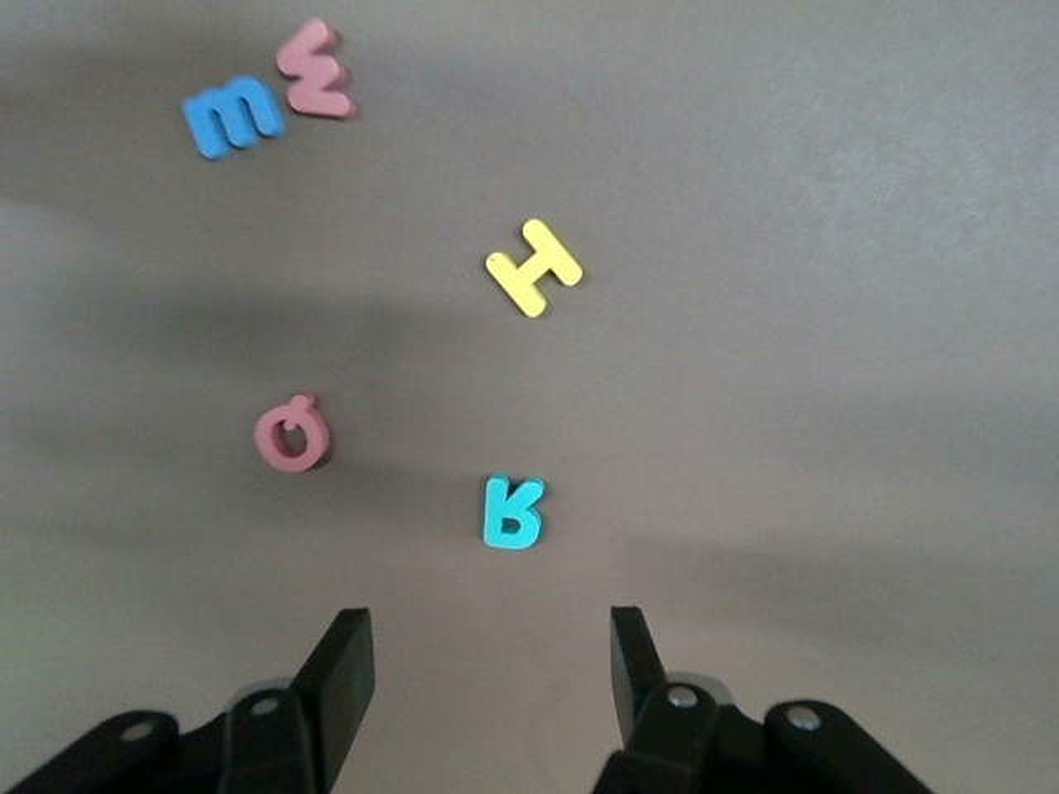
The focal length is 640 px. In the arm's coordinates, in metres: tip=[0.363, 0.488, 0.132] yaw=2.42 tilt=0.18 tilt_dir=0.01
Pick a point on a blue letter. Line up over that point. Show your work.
Blue letter: pixel (505, 508)
Going straight down, the gripper lands at: (545, 462)
Offset right in the image ≈ -0.018 m
Offset up in the image ≈ -0.019 m
Image right, in the arm's axes = (cos(yaw), sin(yaw)) = (cos(2.42), sin(2.42)) = (-0.751, 0.661)
Image up, in the arm's axes = (-sin(yaw), cos(yaw)) = (-0.661, -0.751)
Move = offset right × image right + offset up × image up = -0.018 × (-0.751, 0.661) + (-0.019) × (-0.661, -0.751) = (0.026, 0.002) m
New position = tip + move = (0.363, 0.488) + (0.026, 0.002) = (0.389, 0.490) m
Distance to move = √(0.026² + 0.002²) = 0.026 m
Lined up before moving (within 0.02 m)? 0.026 ≥ 0.02, so no
